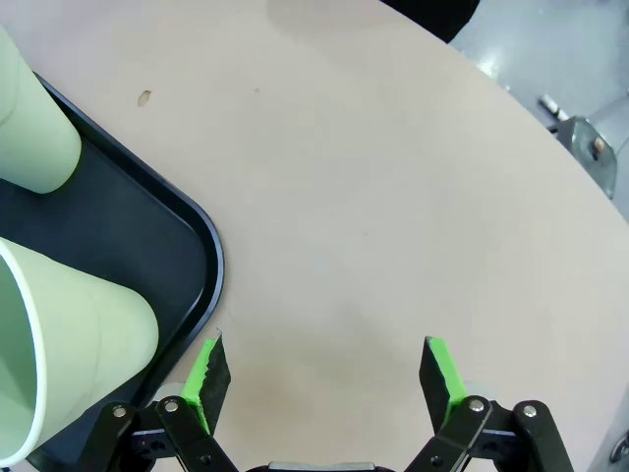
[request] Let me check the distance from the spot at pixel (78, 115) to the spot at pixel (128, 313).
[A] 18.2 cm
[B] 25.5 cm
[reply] A
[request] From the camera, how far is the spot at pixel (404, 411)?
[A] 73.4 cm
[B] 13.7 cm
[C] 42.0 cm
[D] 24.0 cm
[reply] D
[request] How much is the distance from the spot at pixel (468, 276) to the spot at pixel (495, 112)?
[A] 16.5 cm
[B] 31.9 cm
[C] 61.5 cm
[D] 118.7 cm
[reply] A
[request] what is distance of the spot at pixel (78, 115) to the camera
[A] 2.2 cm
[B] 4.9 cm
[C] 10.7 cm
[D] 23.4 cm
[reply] D
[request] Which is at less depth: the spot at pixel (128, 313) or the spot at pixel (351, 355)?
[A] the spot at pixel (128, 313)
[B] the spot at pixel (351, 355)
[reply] A
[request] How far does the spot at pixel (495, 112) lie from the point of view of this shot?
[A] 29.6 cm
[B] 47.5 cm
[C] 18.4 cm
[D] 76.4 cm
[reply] A
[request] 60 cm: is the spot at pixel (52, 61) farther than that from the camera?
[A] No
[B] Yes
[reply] A
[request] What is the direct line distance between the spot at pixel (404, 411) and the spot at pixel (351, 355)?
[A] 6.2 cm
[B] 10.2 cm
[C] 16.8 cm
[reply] A
